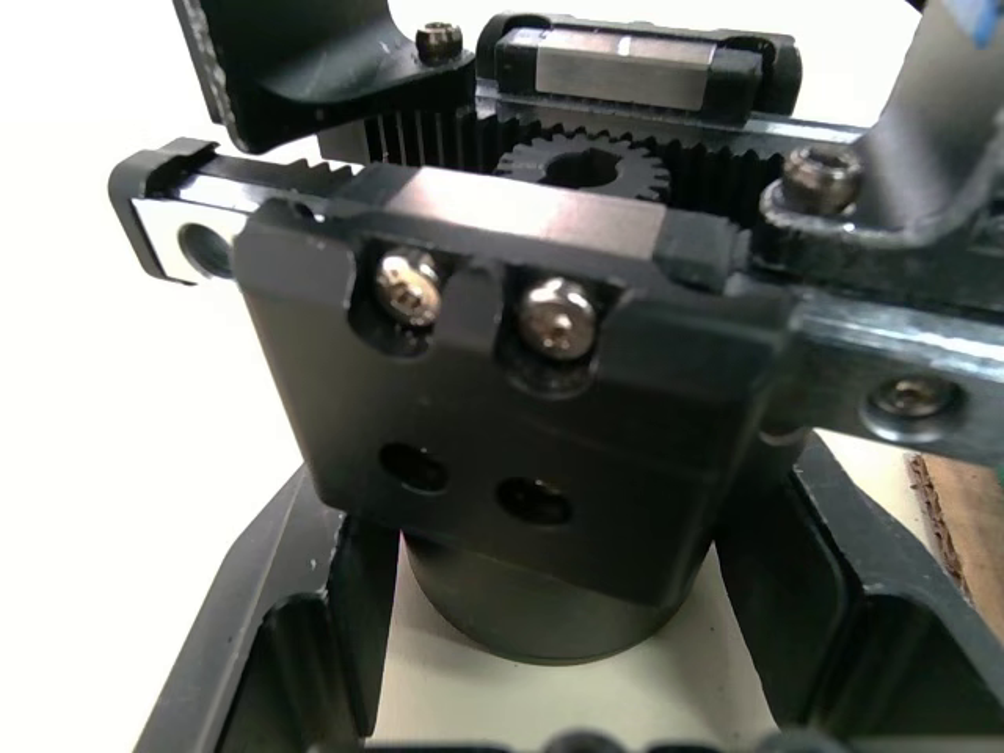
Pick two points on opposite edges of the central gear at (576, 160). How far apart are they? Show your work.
Real span ≈ 1.5 cm
Edge pixels: (514, 150), (669, 175)
Span in pixels = √((669 − 514)² + (175 − 150)²) = 157 px
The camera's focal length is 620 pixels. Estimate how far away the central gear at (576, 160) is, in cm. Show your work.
Distance = focal length × real span / span in pixels = 620 × 1.5 / 157 = 5.9 cm
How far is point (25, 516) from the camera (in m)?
0.097
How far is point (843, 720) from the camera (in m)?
0.062
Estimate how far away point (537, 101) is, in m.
0.066
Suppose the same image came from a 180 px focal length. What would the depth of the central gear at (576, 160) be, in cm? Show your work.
Distance = focal length × real span / span in pixels = 180 × 1.5 / 157 = 1.7 cm
